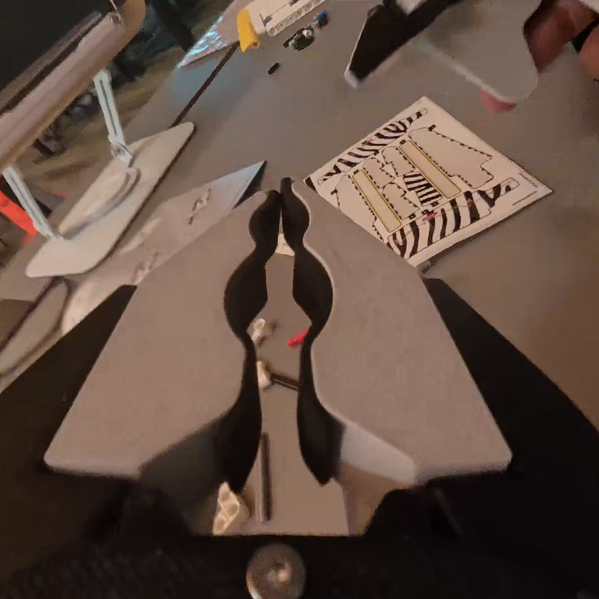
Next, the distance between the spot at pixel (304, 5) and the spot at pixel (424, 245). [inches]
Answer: around 8.3 in
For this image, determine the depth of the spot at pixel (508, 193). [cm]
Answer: around 24.2 cm
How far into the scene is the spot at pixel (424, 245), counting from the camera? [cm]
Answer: around 24.9 cm
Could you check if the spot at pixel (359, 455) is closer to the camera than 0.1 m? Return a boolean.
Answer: true
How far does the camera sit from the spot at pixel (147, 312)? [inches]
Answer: around 3.5 in
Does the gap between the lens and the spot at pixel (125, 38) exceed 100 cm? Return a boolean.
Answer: false
